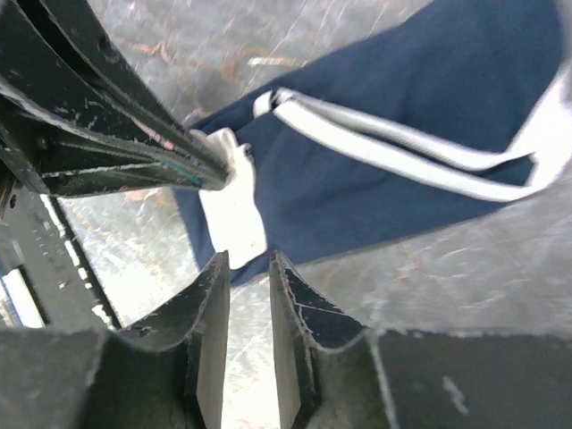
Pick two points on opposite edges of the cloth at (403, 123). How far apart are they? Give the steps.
Actual span ≈ 13.7 cm
Endpoints: (254, 166), (566, 77)
Span in pixels = √((566 − 254)² + (166 − 77)²) = 324 px
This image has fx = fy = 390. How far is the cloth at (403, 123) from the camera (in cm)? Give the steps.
Depth = focal length × actual span / span in pixels = 390 × 13.7 / 324 = 16.5 cm
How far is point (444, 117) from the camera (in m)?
0.170
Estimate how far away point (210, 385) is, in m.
0.076
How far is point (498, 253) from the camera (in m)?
0.165
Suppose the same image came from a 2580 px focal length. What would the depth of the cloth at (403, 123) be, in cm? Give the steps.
Depth = focal length × actual span / span in pixels = 2580 × 13.7 / 324 = 109.1 cm
